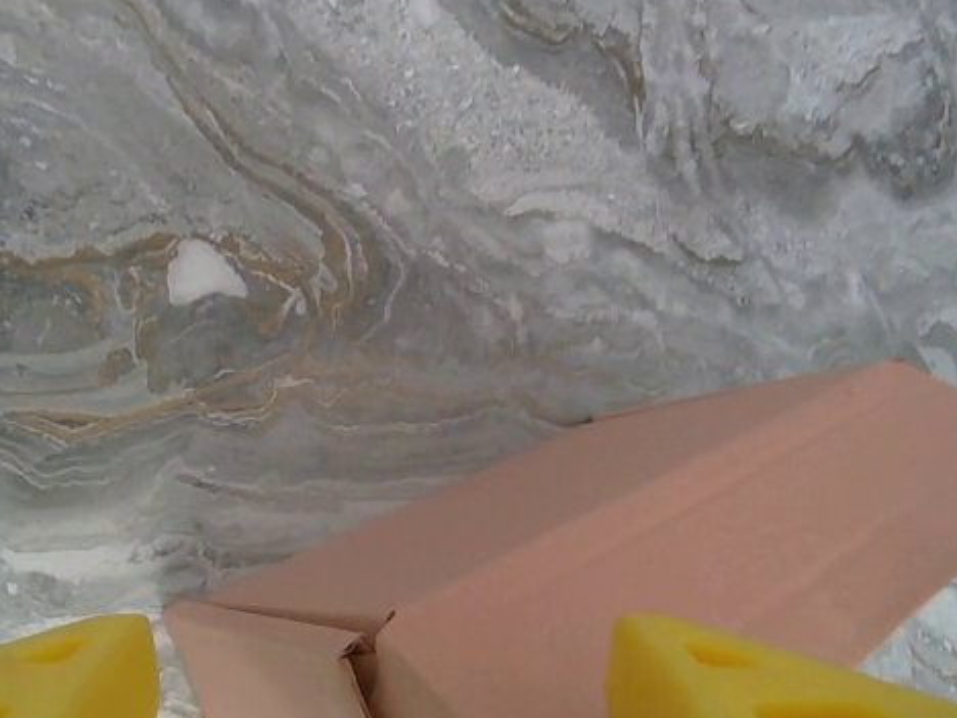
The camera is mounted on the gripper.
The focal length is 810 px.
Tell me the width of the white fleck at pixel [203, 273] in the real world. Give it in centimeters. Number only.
1.7
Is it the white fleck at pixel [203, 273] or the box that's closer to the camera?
box
